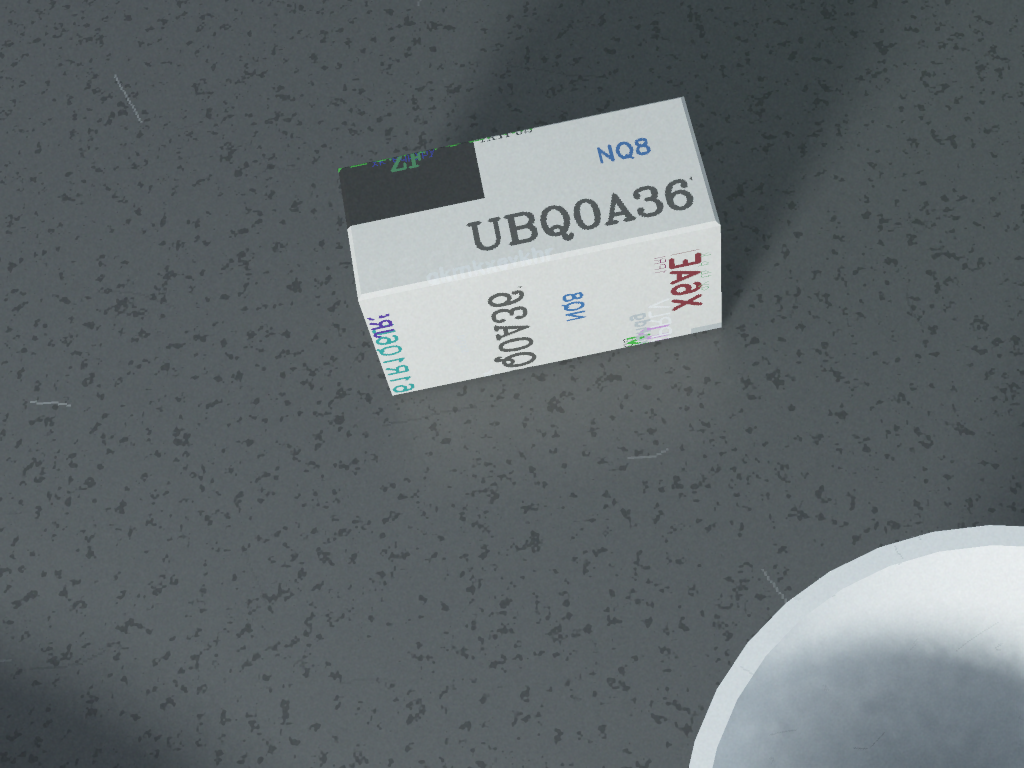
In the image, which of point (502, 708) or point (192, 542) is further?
point (192, 542)

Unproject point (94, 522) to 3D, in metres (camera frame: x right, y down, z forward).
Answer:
(-0.086, 0.029, 0.354)

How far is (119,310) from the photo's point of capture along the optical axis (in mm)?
379

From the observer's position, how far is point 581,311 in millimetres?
344

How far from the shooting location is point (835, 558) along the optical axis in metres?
0.333

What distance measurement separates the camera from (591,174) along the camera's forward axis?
0.334 m

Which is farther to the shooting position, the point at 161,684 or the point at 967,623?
the point at 161,684

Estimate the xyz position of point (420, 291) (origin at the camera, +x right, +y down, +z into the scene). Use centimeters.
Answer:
(-1.7, -1.8, 32.8)

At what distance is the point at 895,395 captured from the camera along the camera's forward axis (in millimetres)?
348

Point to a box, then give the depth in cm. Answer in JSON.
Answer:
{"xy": [535, 246], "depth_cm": 32.8}

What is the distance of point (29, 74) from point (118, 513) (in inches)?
4.84

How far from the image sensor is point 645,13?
0.403m

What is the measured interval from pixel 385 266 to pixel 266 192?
7.2cm

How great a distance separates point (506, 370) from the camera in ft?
1.179

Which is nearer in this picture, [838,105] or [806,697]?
[806,697]

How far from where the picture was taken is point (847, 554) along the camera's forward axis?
33.3 centimetres

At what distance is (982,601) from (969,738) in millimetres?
44
